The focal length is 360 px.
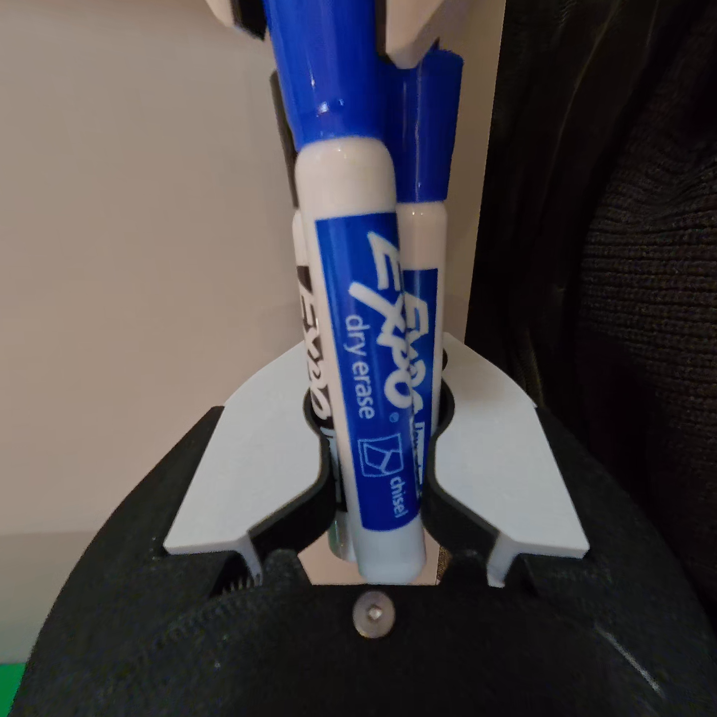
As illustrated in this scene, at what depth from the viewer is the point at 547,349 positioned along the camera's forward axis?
0.211 m

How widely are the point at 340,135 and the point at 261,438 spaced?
2.50 inches

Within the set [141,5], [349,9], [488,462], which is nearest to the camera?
[349,9]

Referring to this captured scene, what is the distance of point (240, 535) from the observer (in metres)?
0.064

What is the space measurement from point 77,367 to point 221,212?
3.80 inches

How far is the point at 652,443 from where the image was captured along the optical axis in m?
0.168

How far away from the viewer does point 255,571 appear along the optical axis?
0.215ft

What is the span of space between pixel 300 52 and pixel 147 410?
0.169 meters

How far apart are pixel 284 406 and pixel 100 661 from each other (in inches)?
2.21

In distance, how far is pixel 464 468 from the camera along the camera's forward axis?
2.95 inches

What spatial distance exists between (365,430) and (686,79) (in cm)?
22.5

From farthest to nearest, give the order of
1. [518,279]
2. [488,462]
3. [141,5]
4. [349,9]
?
1. [518,279]
2. [141,5]
3. [488,462]
4. [349,9]

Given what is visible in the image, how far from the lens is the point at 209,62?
14.0cm

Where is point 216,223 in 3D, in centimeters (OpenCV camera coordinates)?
(-5.8, -5.6, 15.5)

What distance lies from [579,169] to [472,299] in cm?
8.8

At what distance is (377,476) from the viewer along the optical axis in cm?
7.5

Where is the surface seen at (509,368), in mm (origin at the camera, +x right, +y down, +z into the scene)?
(98, 7, 224)

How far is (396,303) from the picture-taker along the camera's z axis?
2.56 inches

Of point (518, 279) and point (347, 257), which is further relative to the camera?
point (518, 279)

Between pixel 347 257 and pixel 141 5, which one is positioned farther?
pixel 141 5

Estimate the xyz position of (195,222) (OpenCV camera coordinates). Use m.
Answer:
(-0.066, -0.056, 0.155)

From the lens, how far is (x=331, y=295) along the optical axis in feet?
0.209

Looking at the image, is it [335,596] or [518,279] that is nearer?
[335,596]
